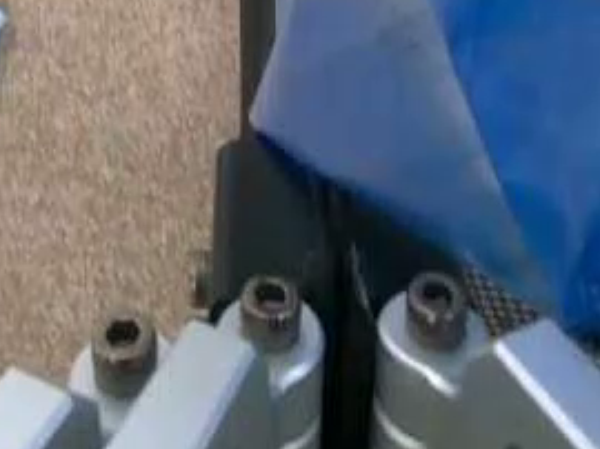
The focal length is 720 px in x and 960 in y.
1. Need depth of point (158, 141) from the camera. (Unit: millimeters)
322 millimeters.
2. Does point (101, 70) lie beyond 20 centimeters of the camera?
Yes.
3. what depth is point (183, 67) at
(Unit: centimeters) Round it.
33 centimeters.
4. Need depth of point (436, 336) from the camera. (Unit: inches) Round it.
4 inches.
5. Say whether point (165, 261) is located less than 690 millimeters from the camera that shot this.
Yes.
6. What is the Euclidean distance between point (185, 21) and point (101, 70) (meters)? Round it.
0.04 meters.
